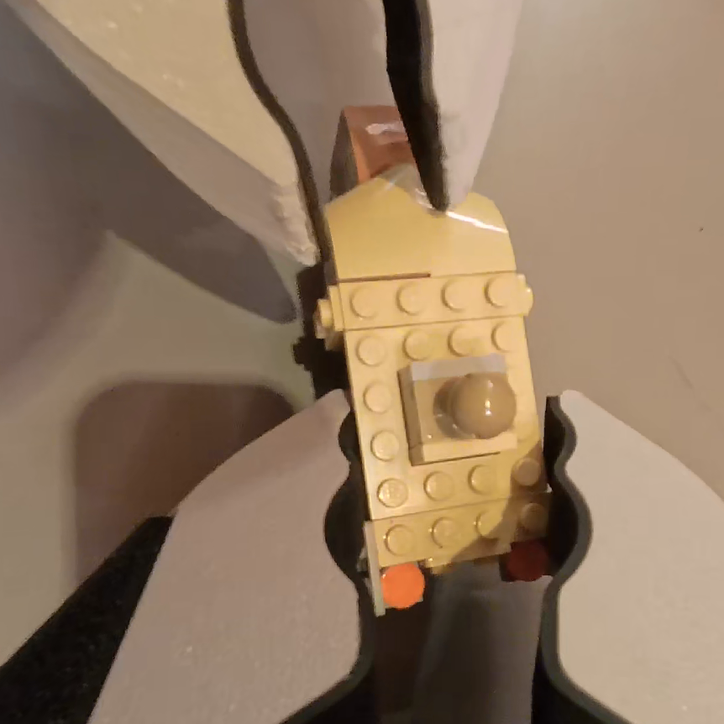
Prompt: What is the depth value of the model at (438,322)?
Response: Close to 4.7 in.

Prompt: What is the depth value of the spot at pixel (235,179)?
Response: Close to 4.1 in.

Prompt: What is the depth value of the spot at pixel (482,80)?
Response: Close to 4.2 in.

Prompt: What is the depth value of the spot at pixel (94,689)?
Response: Close to 2.8 in.

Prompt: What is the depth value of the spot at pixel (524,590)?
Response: Close to 5.9 in.

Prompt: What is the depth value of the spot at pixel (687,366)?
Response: Close to 6.9 in.

